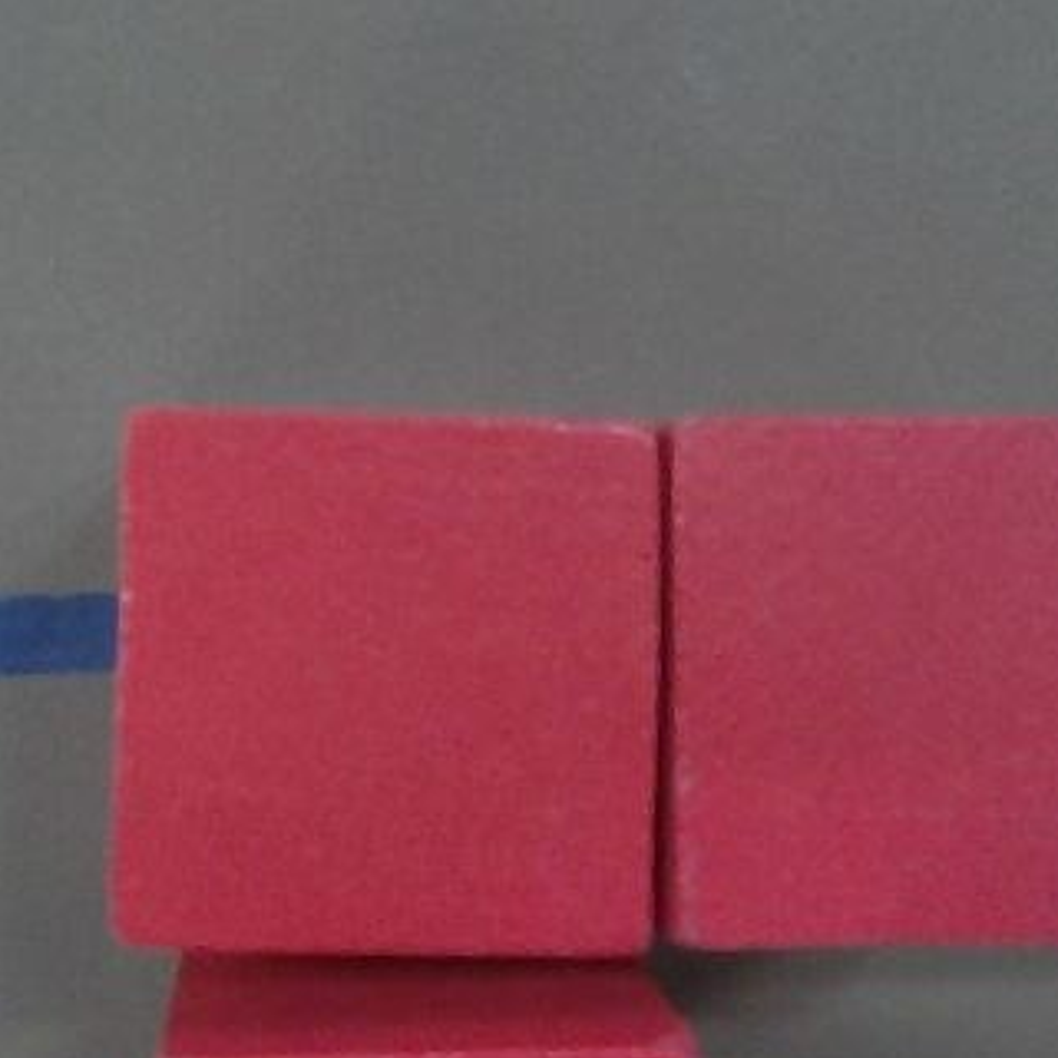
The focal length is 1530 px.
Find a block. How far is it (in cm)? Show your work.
Position in the image: (934, 662)
Edges: (930, 418), (930, 943)
Apparent span = 943 - 418 = 525 px
True span ≈ 4.9 cm
Depth = focal length · true span / apparent span = 1530 · 4.9 / 525 = 14.3 cm
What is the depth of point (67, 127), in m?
0.193
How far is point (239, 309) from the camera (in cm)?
19.4
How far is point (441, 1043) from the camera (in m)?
0.137
